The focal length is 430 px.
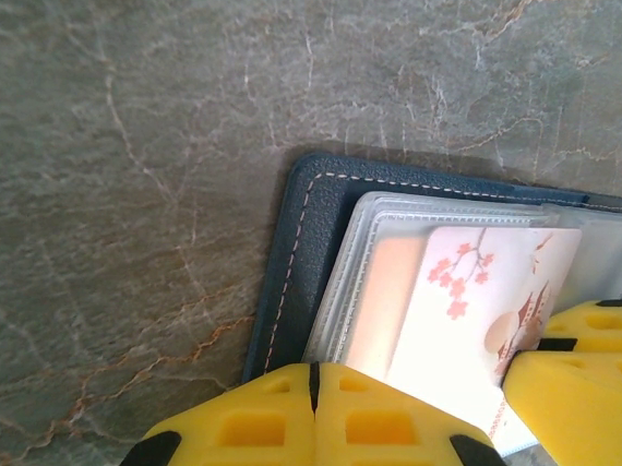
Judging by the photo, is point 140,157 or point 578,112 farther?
point 578,112

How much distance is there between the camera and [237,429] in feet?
0.235

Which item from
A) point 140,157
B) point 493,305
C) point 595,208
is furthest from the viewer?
point 595,208

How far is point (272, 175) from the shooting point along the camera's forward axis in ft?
0.243

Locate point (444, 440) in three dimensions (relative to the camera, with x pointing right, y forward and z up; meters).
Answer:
(0.019, 0.062, -0.030)

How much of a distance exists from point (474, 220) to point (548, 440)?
6.3cm

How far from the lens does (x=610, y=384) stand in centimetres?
9.9

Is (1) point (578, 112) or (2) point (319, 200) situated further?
(1) point (578, 112)

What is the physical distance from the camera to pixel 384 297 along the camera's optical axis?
92 mm

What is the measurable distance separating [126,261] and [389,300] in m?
0.053

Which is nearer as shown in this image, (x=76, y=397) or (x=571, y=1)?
(x=76, y=397)

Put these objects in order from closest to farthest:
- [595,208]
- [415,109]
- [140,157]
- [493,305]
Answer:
[140,157]
[415,109]
[493,305]
[595,208]

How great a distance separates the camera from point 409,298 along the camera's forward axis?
0.095m

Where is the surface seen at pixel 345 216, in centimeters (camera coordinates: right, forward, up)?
(0.7, 8.2, 0.3)

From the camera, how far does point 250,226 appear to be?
76mm

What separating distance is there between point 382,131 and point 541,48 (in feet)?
0.152

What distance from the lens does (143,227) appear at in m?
0.066

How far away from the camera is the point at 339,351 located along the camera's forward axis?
0.301ft

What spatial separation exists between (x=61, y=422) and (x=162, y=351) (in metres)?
0.020

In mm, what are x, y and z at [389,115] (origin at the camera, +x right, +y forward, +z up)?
(15, 82, 23)

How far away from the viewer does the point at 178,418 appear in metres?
0.068

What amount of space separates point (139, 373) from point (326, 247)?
41 millimetres
